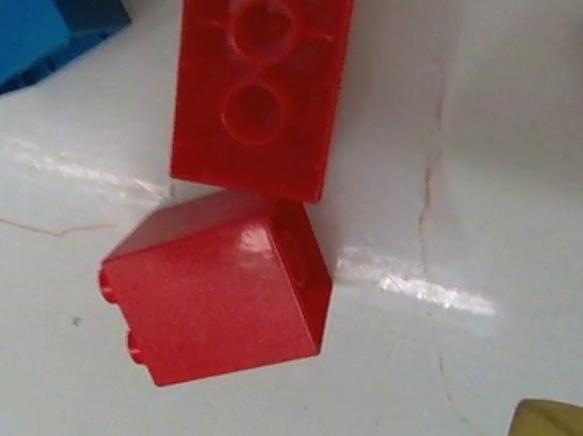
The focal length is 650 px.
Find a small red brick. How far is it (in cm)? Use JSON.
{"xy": [219, 286], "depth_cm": 13.0}
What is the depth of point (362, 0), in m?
0.14
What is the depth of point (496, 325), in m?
0.15
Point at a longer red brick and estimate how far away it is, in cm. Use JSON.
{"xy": [271, 12], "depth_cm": 12.2}
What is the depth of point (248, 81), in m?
0.12
